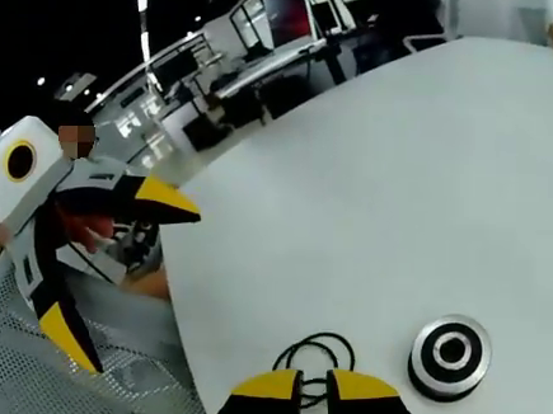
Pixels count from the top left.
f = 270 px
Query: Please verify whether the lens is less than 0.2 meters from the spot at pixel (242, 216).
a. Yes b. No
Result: b
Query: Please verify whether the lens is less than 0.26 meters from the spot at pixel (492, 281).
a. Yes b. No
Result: a
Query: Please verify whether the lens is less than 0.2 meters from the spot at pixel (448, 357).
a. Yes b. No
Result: a
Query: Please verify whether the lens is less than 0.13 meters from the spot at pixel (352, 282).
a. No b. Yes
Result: a
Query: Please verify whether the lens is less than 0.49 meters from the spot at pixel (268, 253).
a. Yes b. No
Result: a
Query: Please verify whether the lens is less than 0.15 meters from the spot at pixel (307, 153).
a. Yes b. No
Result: b
